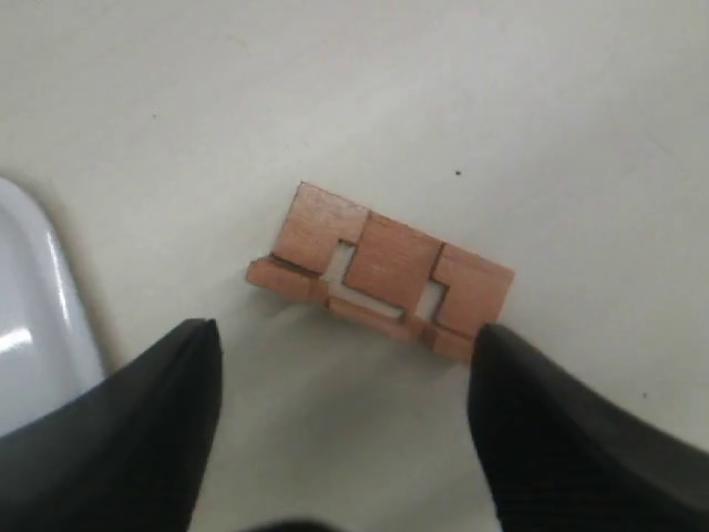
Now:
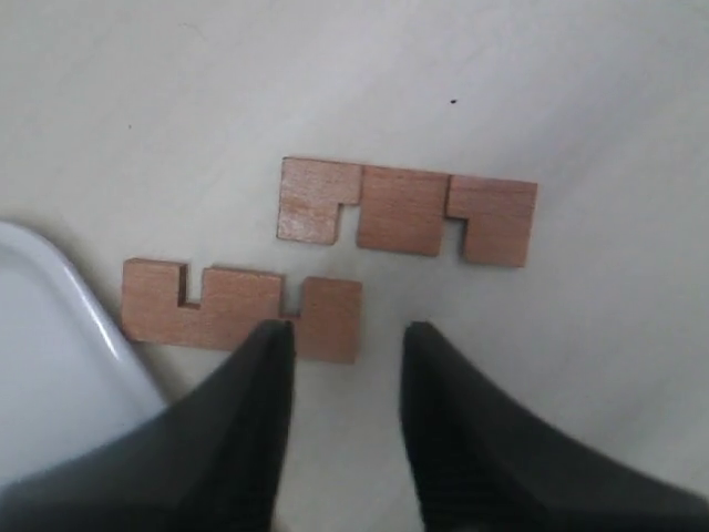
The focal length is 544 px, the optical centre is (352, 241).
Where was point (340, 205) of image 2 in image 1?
[339, 241]
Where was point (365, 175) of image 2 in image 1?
[369, 220]
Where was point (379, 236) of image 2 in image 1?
[366, 279]
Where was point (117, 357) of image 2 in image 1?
[73, 333]
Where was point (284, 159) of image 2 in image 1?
[301, 182]
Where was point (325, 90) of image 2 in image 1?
[352, 135]
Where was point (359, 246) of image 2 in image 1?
[344, 283]
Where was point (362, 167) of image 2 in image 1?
[370, 212]
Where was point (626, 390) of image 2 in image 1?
hidden
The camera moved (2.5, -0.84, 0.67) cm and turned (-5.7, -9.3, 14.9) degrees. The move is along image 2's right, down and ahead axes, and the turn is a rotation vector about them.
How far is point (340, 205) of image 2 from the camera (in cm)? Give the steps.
Same point in image 1: (339, 241)
Lens distortion: small
Without the rotation = (339, 241) rotated by (5.7, 9.3, -14.9) degrees = (420, 179)
Shift in x = 420 - 340 = 80 px
Pixels from centre = 420 - 352 = 68 px
Depth = (focal length * move right - pixels from centre * move ahead) / shift = (544 * 2.5 - 68 * 0.67) / 80 = (1360 - 45.56) / 80 = 1314.44 / 80 = 16.4 cm
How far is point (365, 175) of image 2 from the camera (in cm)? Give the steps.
Same point in image 1: (369, 220)
Lens distortion: small
Without the rotation = (369, 220) rotated by (5.7, 9.3, -14.9) degrees = (445, 150)
Shift in x = 445 - 365 = 80 px
Pixels from centre = 445 - 352 = 93 px
Depth = (focal length * move right - pixels from centre * move ahead) / shift = (544 * 2.5 - 93 * 0.67) / 80 = (1360 - 62.31) / 80 = 1297.69 / 80 = 16.2 cm
